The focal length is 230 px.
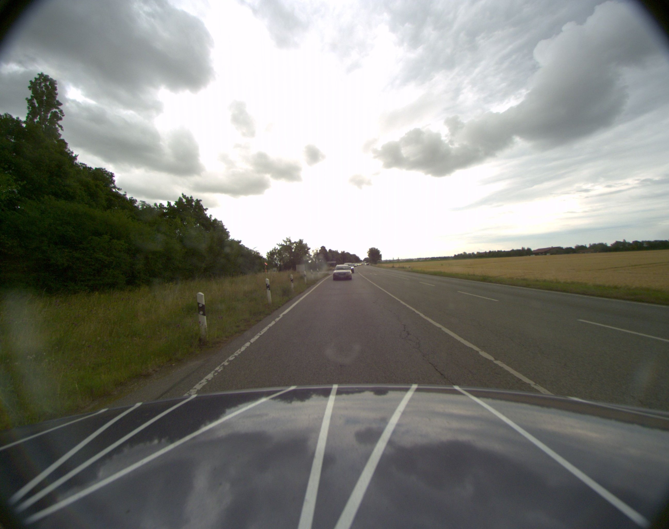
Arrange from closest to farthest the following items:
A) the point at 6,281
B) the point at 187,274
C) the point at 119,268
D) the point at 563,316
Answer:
the point at 563,316
the point at 6,281
the point at 119,268
the point at 187,274

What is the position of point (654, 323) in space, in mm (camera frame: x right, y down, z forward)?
(7858, 1375, 5797)

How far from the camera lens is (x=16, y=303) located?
30.3ft

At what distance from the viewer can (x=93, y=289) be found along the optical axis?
13.7 m

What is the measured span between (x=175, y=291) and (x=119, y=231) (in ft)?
18.0

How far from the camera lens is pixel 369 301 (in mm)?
10167

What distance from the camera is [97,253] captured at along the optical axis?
11.6m

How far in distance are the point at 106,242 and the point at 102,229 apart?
2239mm

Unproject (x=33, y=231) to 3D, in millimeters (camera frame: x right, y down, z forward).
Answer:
(-13765, -1599, 10691)

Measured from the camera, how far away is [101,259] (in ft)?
39.7

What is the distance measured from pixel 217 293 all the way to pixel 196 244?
14.1 meters

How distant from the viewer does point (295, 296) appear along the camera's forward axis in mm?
11827

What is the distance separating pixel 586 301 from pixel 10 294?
75.7ft

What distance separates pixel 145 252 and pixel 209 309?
949 cm

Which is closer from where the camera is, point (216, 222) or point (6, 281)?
point (6, 281)

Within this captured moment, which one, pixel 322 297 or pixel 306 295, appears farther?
pixel 306 295

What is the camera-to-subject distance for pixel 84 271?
12.0 meters

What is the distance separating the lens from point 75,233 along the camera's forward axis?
12658 mm

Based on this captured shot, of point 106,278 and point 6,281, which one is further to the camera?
point 106,278

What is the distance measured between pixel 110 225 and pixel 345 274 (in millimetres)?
16339

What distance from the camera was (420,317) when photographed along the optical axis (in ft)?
22.9

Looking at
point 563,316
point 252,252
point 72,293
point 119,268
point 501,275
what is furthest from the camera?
point 252,252

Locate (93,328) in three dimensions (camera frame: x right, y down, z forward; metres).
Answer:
(-6.54, 1.64, 6.33)
